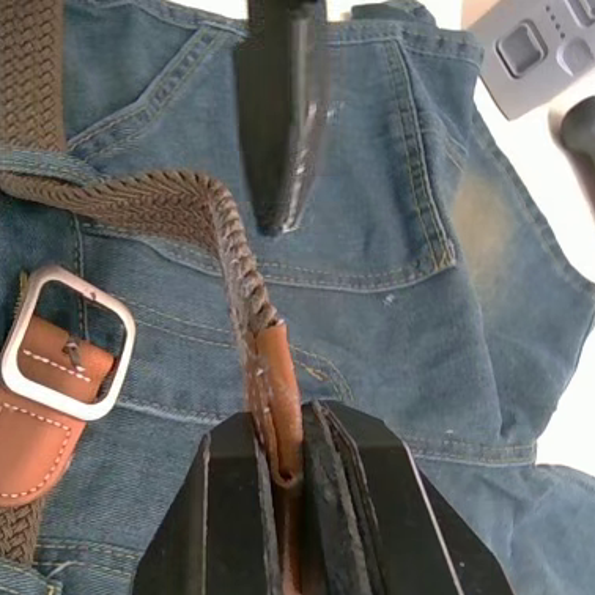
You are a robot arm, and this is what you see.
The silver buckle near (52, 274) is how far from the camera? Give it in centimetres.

20.7 cm

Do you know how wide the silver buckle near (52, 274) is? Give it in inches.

1.6 in

